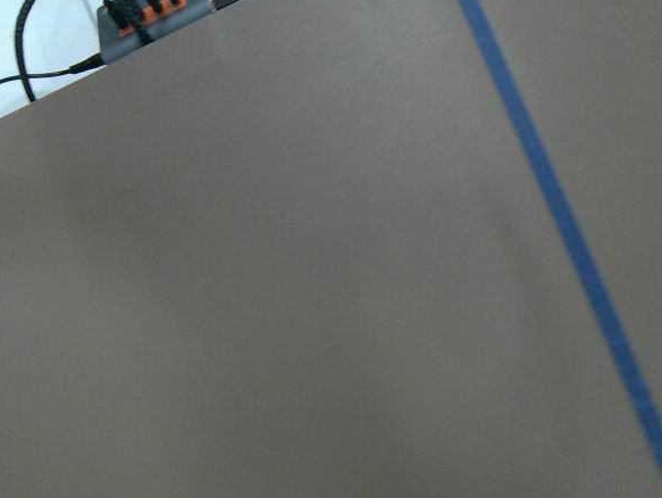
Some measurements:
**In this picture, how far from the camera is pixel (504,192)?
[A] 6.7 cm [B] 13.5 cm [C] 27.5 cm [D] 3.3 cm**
[C]

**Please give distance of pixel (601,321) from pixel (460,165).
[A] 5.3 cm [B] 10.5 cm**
[B]

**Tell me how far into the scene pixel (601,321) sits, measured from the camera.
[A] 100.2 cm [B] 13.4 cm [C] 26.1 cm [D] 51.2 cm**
[C]

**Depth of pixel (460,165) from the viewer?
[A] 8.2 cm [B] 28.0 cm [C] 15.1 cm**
[B]

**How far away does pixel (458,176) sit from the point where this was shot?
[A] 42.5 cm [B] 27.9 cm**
[B]

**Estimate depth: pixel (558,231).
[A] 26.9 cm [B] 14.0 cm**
[A]

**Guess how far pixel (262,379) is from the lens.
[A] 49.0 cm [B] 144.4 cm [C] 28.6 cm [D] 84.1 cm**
[C]

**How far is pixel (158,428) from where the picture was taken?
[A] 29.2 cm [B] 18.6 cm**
[A]

